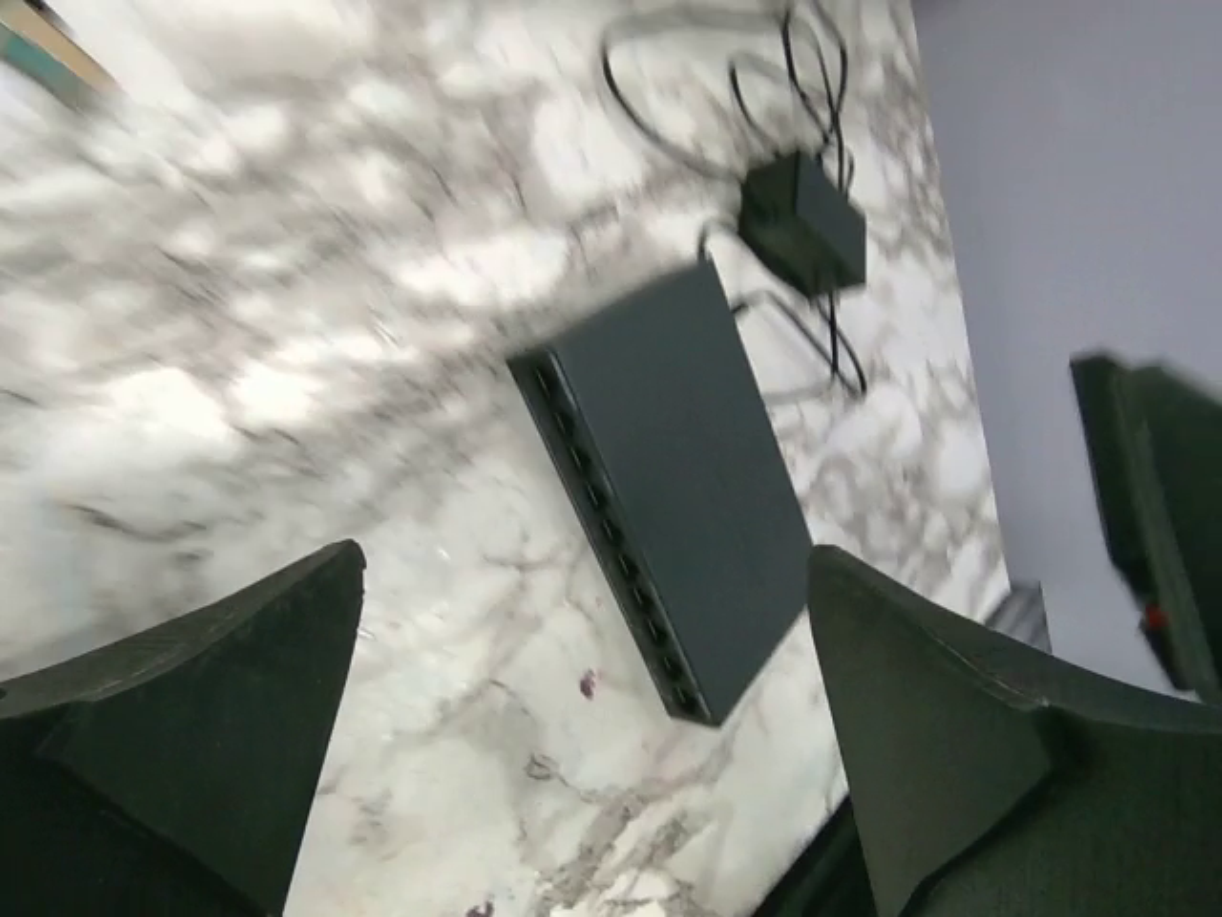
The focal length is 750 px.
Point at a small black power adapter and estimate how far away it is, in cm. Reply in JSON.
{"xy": [799, 224], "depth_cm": 34.5}
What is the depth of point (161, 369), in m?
0.179
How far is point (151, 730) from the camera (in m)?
0.082
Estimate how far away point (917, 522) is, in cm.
48.8
